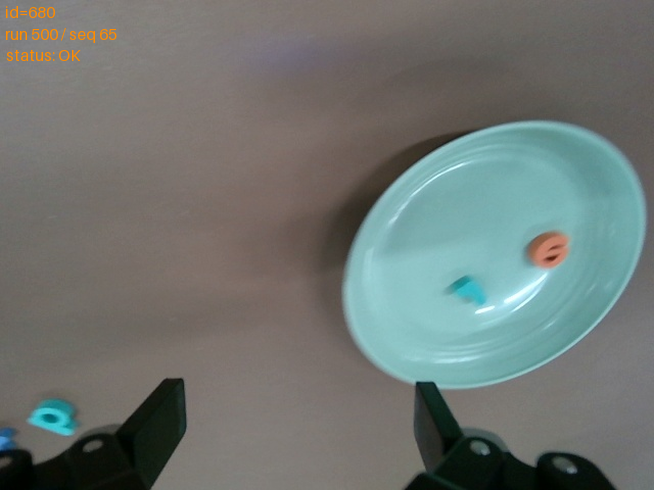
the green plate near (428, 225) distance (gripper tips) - 14 centimetres
